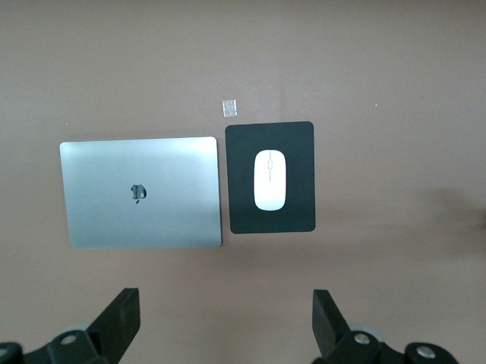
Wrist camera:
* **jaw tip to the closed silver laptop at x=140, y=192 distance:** 443 mm.
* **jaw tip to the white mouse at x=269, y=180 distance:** 400 mm.
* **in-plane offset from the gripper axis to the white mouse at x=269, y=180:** Right: 54 mm; up: 38 mm.
